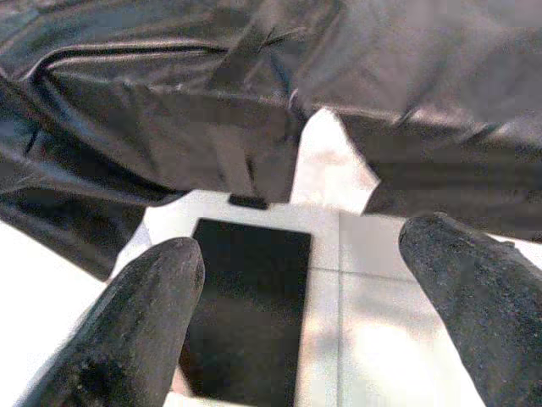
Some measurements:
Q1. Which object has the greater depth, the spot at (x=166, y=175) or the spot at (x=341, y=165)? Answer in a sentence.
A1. The more distant is the spot at (x=166, y=175).

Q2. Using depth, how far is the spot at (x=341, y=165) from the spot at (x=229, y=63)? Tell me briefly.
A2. Just about 71 mm.

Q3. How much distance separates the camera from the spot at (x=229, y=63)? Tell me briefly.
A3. 159 mm from the camera.

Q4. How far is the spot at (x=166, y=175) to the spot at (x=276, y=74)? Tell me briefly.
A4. Close to 85 mm.

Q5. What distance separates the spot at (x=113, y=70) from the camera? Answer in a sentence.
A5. It's about 154 mm away.

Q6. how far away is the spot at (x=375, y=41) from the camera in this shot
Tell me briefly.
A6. Depth: 166 mm.

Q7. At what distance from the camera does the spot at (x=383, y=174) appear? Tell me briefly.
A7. Somewhere near 166 mm.

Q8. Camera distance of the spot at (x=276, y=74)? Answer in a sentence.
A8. It's about 157 mm away.

